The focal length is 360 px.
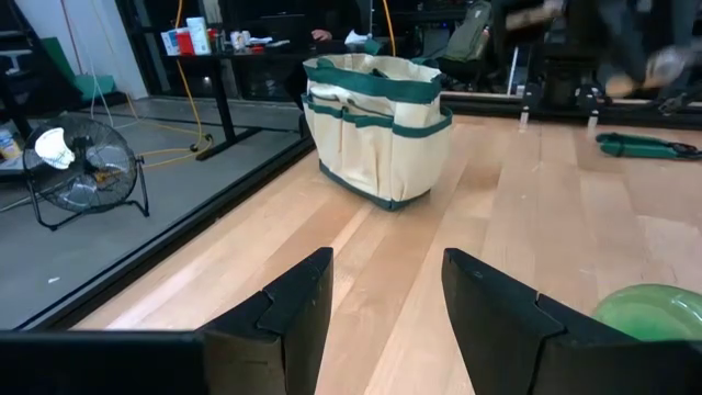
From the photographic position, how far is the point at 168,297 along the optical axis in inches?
11.56

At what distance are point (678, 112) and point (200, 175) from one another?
242.1 centimetres

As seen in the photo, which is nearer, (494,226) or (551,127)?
(494,226)

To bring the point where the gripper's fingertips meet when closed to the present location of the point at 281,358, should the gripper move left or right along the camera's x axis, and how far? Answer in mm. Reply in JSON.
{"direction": "left", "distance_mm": 22}

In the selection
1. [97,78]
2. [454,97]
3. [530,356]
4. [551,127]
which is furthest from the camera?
[97,78]

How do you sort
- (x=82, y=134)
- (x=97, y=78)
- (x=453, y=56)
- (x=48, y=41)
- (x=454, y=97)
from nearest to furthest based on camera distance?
1. (x=454, y=97)
2. (x=82, y=134)
3. (x=453, y=56)
4. (x=48, y=41)
5. (x=97, y=78)

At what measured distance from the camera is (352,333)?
254 millimetres

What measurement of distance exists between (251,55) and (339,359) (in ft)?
6.896

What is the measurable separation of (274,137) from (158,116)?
5.378ft

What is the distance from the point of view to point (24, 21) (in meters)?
2.723

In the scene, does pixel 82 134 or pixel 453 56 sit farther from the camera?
pixel 453 56

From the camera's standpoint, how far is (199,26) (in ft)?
6.700

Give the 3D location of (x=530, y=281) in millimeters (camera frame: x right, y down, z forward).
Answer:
(143, 65, 288)

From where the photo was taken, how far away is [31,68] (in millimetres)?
2653

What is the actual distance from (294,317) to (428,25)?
3.500 meters

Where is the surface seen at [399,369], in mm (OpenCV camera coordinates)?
(29, 108, 228)

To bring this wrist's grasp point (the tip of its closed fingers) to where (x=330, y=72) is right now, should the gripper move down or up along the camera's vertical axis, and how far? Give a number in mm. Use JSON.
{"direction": "up", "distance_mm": 157}

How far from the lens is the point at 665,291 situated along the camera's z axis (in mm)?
192

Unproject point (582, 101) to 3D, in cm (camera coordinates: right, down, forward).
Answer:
(38.1, -16.6, 58.5)

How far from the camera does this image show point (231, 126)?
2779mm

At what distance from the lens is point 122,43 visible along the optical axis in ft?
11.823

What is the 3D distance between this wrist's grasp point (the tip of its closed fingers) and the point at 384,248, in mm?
228

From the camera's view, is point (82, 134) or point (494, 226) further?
point (82, 134)

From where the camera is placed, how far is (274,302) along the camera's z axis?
0.071 meters

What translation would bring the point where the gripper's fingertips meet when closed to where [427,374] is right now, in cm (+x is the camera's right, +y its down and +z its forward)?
(3.6, 9.1, 11.4)

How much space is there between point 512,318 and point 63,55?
4404 mm

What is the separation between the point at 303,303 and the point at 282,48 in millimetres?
2305
